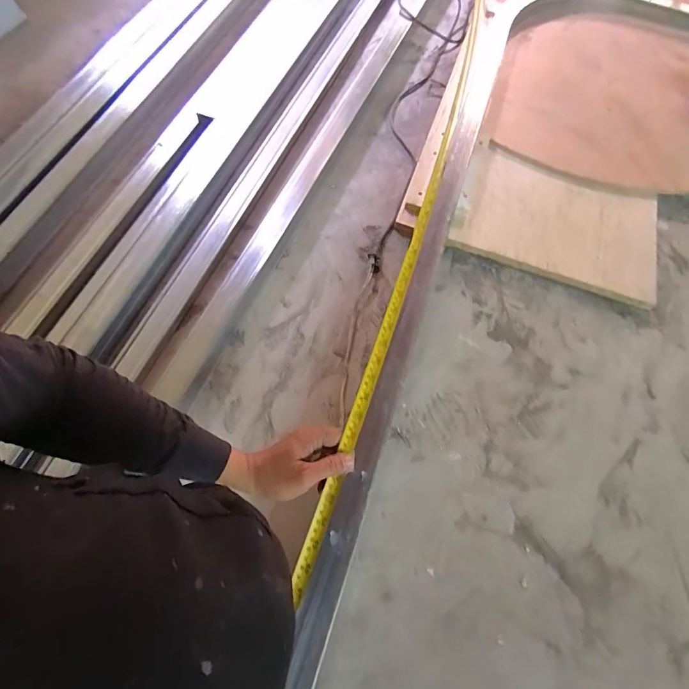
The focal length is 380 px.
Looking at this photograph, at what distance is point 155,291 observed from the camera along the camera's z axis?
2.249ft

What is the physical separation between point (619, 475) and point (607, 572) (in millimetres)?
146

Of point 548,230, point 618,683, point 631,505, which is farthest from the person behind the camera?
point 548,230

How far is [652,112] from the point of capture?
38.41 inches

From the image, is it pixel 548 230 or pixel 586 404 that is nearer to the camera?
pixel 586 404

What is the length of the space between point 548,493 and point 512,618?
0.19 metres

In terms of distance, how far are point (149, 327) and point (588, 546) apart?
0.79 metres

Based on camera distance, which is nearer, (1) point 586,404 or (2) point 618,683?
(2) point 618,683

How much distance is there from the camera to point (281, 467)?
42.2 centimetres

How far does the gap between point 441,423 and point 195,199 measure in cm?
63.2

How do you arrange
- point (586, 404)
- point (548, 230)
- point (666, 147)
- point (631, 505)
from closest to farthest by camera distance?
point (631, 505), point (586, 404), point (548, 230), point (666, 147)

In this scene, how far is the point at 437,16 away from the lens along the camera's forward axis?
105.5 centimetres

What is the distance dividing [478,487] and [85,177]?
939 mm

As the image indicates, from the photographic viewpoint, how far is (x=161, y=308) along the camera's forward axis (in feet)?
2.23

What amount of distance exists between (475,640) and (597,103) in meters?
1.22

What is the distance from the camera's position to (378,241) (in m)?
0.79

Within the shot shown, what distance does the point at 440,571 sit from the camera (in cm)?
55.8

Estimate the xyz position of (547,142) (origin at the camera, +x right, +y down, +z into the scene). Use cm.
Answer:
(49.7, -49.5, 93.6)

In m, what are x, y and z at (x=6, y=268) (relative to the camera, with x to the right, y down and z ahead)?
(-0.623, -0.141, 0.705)

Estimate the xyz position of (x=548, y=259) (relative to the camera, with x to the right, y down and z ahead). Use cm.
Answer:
(41.7, -17.4, 78.1)

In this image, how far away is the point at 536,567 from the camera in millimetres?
565

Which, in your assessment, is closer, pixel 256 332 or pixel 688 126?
pixel 256 332

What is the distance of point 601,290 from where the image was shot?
757 millimetres
